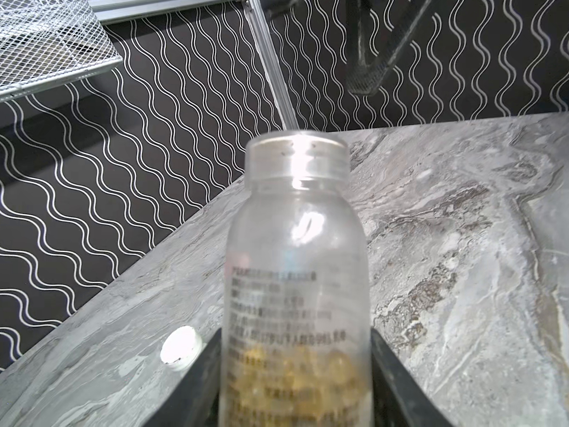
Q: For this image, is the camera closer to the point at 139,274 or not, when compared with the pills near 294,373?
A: nope
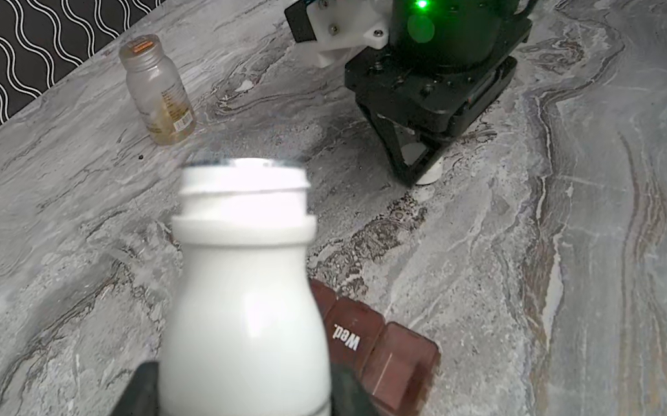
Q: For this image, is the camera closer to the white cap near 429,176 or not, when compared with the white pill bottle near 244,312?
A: nope
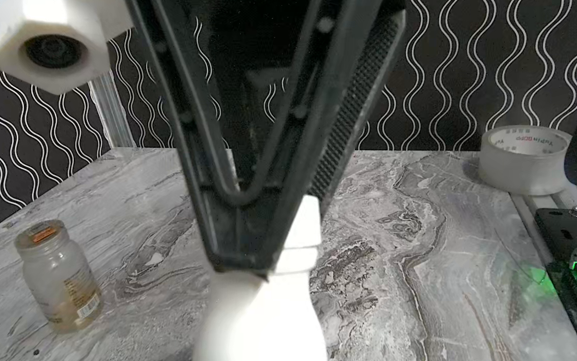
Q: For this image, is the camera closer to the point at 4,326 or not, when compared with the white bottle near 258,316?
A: nope
